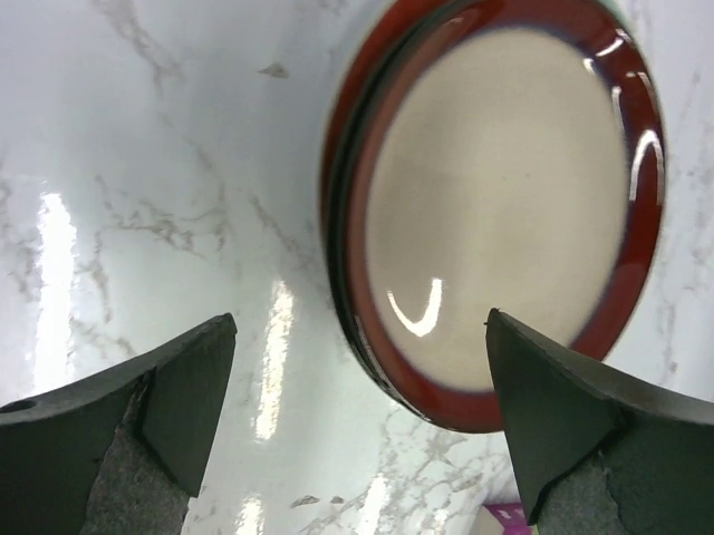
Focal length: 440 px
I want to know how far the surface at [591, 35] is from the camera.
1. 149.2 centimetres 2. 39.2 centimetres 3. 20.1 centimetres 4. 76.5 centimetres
3
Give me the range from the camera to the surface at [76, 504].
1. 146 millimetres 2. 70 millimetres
2
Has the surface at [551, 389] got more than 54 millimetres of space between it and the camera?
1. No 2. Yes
2
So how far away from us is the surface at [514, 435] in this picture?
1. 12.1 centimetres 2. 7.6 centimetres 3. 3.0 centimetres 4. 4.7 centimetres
1
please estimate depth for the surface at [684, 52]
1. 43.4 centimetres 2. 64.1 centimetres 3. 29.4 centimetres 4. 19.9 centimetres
3
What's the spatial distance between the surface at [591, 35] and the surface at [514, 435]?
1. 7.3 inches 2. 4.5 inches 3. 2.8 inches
1
